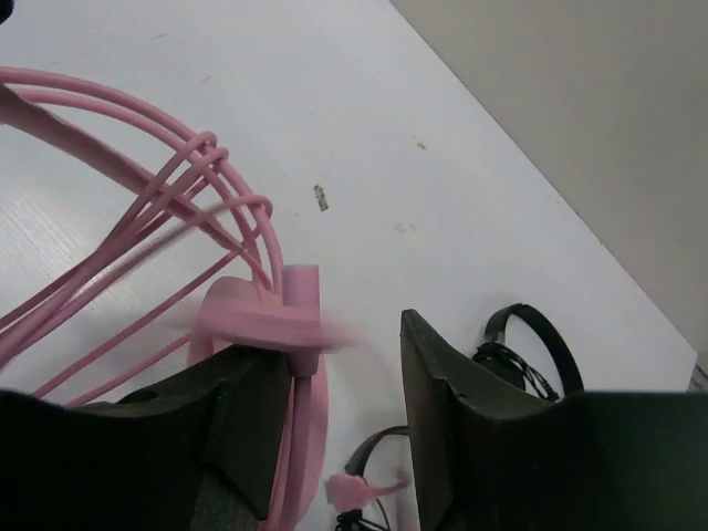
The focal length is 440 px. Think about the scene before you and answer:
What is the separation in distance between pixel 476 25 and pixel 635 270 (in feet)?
1.378

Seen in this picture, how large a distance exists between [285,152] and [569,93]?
0.362 meters

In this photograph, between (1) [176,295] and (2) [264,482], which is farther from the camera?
(1) [176,295]

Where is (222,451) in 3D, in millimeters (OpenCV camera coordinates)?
(-25, 33, 75)

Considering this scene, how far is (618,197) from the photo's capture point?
1.925 ft

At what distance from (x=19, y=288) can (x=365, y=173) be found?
0.346 metres

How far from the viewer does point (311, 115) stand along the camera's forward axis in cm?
50.3

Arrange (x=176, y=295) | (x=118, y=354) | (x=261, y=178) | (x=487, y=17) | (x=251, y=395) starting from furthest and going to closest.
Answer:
(x=487, y=17), (x=261, y=178), (x=176, y=295), (x=118, y=354), (x=251, y=395)

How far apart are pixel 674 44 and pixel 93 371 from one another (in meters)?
0.626

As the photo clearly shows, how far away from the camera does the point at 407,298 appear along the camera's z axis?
0.481 metres

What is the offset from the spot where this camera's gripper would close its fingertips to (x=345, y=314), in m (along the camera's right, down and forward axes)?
(-0.013, 0.034, 0.296)

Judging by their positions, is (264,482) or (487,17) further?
(487,17)

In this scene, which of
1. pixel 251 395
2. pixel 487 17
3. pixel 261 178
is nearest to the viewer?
pixel 251 395

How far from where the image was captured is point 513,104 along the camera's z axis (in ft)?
1.968

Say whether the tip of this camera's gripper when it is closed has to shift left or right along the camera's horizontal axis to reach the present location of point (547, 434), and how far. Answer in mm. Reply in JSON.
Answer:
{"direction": "right", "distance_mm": 23}

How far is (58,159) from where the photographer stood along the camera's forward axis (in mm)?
377

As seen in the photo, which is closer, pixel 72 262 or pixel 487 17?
pixel 72 262

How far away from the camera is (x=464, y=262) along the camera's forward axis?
0.529 meters

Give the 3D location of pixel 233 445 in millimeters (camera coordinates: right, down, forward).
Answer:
(-24, 34, 81)

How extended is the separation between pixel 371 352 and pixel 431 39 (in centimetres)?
45.4

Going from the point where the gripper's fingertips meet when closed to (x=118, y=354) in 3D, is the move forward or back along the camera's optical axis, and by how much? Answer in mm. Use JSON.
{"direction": "forward", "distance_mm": 202}

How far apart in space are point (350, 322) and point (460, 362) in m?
0.352

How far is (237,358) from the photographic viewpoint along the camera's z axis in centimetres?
9.7

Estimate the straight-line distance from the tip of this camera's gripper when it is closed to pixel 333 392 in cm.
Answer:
28.6

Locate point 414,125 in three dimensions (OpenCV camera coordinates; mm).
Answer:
(66, -178, 565)

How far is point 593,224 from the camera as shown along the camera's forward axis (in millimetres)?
637

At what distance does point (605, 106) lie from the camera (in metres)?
0.523
